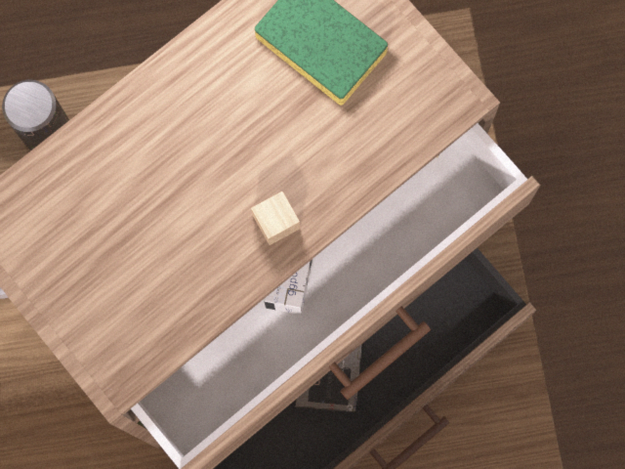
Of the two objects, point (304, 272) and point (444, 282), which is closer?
point (304, 272)

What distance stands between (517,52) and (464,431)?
3.367 ft

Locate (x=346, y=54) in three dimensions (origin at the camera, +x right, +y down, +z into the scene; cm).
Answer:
(3.1, -16.8, 142.7)

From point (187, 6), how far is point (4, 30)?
0.332m

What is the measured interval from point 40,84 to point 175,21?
2.991 ft

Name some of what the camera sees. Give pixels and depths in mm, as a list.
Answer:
- sponge [322,44]: 1429 mm
- can [32,111]: 1863 mm

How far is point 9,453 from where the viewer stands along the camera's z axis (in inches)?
75.00

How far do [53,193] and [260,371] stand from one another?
26.6 centimetres

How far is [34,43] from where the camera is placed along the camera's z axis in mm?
2750

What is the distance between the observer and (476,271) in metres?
1.924

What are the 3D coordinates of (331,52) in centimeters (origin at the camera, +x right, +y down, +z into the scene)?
(1.8, -17.0, 142.8)

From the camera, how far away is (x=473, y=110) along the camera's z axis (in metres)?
1.442

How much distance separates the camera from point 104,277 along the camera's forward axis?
141.5cm

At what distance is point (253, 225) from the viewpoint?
1.423m

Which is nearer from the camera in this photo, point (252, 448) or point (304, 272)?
point (304, 272)

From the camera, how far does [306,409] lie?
1896 millimetres

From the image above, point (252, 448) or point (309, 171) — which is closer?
point (309, 171)

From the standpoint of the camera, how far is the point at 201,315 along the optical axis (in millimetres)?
1407
